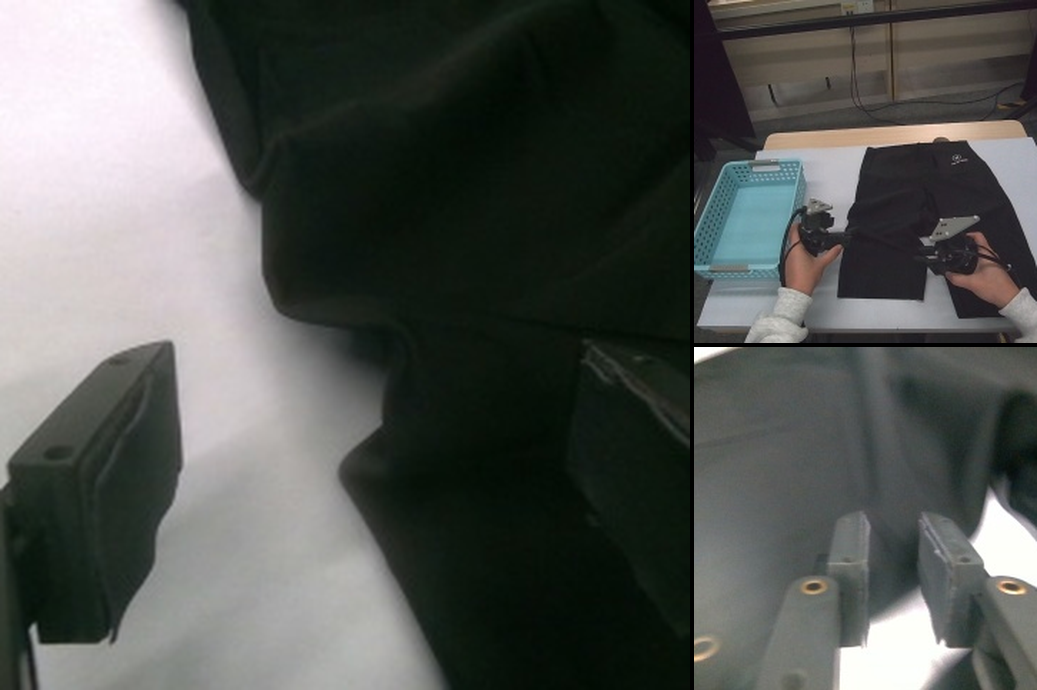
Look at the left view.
Please tell me the depth of the shorts at (x=599, y=216) as seen from the camera. Round it. Reply in plain English.
18 centimetres.

What's the range from the camera to point (x=625, y=628)? Round it. Reply in plain English.
10 centimetres from the camera.

Is point (x=61, y=309) less than 30 centimetres away from where the picture was taken?
Yes

